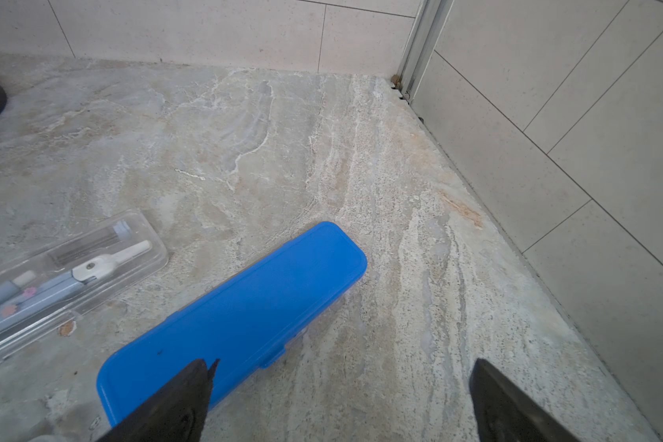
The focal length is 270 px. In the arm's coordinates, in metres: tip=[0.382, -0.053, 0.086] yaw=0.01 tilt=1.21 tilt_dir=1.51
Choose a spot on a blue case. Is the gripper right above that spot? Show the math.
Blue case: pixel (240, 324)
Going straight down, the gripper lands at: (316, 405)
Error right in the image ≈ -0.048 m
Error up in the image ≈ 0.032 m
Image right, in the arm's axes = (cos(yaw), sin(yaw)) = (cos(0.01), sin(0.01)) = (1.000, 0.010)
Image up, in the arm's axes = (-sin(yaw), cos(yaw)) = (-0.010, 1.000)
Move = error right · image right + error up · image up = -0.048 · (1.000, 0.010) + 0.032 · (-0.010, 1.000) = (-0.048, 0.032) m
Target = tip + move = (0.382, -0.053) + (-0.048, 0.032) = (0.334, -0.021) m
Length of the move = √((-0.048)² + 0.032²) = 0.058 m
Lined up (within 0.02 m)? 0.058 ≥ 0.02, so no
